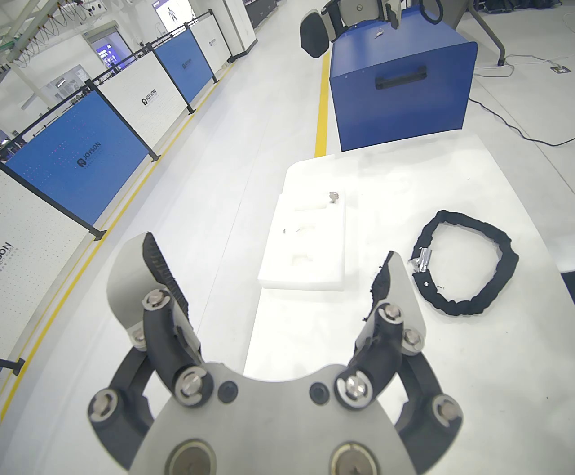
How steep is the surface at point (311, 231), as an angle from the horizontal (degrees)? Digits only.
3

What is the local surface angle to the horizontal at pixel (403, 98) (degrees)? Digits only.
89

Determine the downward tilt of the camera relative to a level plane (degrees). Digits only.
48

